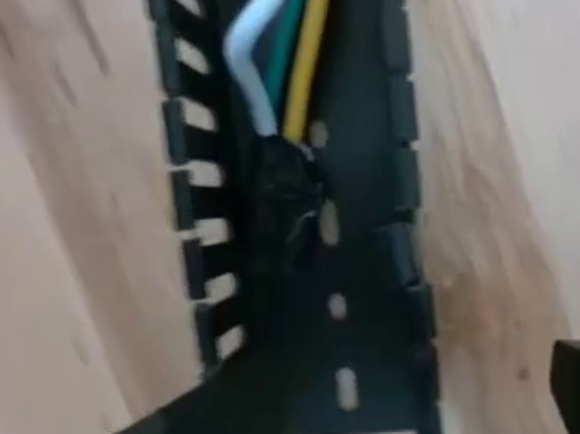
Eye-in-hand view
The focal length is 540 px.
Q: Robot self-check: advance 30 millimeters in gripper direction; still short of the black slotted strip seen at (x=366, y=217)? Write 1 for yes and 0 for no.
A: 1
